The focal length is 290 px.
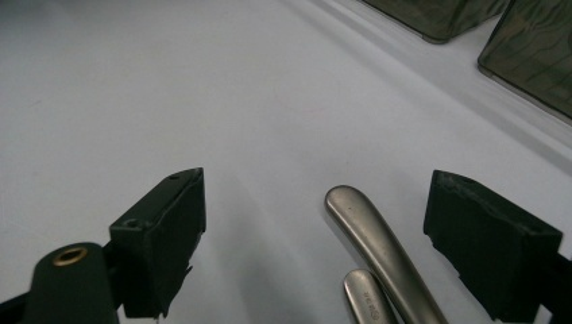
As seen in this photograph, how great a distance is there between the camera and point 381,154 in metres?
0.14

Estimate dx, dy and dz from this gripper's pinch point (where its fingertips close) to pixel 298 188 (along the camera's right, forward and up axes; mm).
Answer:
(-3, 22, -6)

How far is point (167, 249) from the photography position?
6.7cm

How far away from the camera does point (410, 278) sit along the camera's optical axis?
4.18 inches

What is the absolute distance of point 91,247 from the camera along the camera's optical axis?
0.06 meters

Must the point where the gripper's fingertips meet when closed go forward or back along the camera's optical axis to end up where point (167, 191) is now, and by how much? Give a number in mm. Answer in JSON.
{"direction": "back", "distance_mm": 37}

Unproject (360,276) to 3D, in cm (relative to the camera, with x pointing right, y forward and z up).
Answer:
(2.8, 10.9, -4.3)

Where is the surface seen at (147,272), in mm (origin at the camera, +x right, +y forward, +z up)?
(-28, 60, -23)

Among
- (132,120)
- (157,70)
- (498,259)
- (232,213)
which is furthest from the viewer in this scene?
(157,70)

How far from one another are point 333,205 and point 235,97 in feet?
0.29

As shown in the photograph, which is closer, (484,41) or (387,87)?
(387,87)

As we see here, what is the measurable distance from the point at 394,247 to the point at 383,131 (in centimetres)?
6.3

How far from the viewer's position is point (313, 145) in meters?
0.15

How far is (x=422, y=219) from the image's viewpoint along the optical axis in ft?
0.40

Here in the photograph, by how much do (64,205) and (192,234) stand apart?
0.09 metres

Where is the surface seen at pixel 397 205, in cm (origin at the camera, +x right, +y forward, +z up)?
(4.8, 12.7, -1.9)

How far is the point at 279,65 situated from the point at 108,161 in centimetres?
11.2

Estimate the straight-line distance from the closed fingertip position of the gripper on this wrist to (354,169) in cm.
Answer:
3.5

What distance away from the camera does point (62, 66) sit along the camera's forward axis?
0.20 metres

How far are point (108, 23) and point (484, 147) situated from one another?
27.1 centimetres

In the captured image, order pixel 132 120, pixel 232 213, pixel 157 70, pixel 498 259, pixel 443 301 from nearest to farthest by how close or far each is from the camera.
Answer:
pixel 498 259 → pixel 443 301 → pixel 232 213 → pixel 132 120 → pixel 157 70

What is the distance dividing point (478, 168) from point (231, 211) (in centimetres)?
11.5

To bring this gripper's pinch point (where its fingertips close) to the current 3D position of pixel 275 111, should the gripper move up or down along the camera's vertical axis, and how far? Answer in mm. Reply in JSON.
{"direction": "up", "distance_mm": 35}

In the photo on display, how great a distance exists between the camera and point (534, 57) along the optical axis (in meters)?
0.15

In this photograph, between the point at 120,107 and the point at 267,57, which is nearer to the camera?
the point at 120,107

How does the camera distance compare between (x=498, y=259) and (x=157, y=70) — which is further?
(x=157, y=70)

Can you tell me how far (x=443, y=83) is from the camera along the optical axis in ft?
0.56
